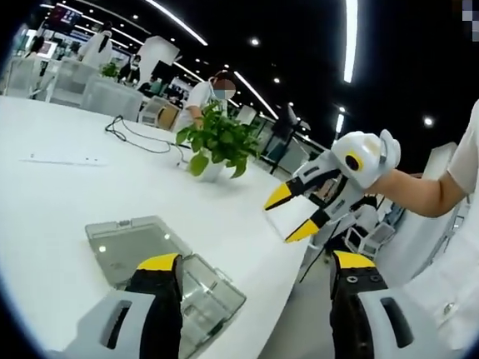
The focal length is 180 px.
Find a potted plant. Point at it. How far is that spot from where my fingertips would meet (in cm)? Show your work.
Where the fingertips would meet: at (259, 260), depth: about 11.6 cm
Potted plant: at (223, 142), depth: about 63.7 cm
Ahead = object depth - fingertip depth = 63.7 - 11.6 = 52.1 cm
Right of the fingertips: about -11.8 cm
Down from the fingertips: about -19.2 cm
Distance = sqrt(ahead^2 + right^2 + down^2) = sqrt(52.1^2 + (-11.8)^2 + (-19.2)^2) = 56.8 cm
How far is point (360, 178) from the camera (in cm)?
20.0
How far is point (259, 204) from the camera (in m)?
0.826
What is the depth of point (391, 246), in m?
1.744
